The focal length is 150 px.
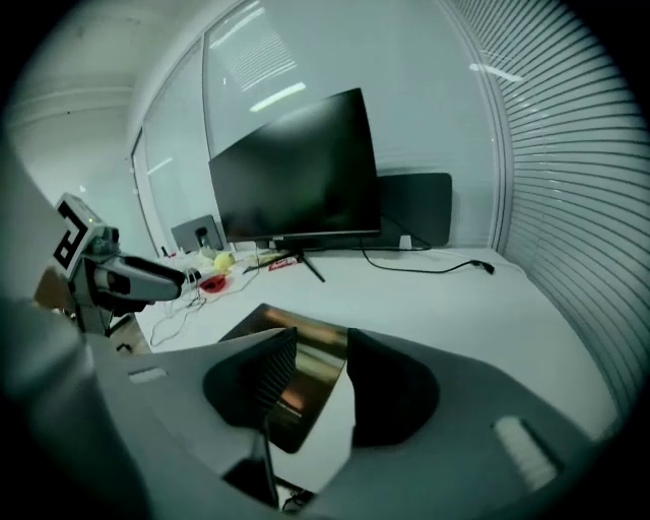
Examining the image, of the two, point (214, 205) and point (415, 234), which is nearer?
point (415, 234)

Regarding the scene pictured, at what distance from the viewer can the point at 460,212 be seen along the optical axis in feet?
1.376

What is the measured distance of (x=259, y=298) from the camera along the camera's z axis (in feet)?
1.261

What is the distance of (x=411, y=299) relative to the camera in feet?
0.954

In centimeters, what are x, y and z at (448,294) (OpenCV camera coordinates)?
(26.9, 8.0, 27.5)

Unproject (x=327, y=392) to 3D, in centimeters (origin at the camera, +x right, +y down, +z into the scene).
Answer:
(0.4, 17.7, 16.2)

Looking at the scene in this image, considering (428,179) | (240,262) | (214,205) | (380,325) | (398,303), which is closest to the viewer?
(380,325)

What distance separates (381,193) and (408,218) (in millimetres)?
120

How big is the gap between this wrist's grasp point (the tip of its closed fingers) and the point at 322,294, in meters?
0.261

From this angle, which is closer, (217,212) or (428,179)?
(428,179)

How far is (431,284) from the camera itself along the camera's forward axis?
0.317 metres

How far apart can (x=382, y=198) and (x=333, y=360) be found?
0.456 m

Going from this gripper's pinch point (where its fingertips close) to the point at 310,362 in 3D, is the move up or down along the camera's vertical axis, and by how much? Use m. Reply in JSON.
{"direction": "down", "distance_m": 0.107}

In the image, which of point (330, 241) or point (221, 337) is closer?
point (221, 337)

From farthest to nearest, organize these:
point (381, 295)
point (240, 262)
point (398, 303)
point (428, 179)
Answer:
1. point (240, 262)
2. point (428, 179)
3. point (381, 295)
4. point (398, 303)

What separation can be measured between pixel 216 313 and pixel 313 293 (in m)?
0.261

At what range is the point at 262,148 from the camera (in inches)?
15.09

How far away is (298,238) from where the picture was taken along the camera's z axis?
0.453 metres

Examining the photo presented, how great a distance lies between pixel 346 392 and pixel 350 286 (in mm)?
239

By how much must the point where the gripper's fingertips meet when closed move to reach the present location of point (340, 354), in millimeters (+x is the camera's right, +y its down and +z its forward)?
(32, 97, 104)

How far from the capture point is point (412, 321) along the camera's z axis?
240 millimetres

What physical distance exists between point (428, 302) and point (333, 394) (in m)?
0.244

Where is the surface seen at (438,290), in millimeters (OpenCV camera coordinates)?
(254, 76, 293)

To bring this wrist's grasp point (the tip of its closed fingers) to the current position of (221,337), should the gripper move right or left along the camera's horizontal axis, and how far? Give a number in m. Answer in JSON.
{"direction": "left", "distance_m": 0.207}

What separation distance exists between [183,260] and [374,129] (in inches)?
43.59

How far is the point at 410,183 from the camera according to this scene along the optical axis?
40.4 cm

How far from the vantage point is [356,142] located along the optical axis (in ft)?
0.965
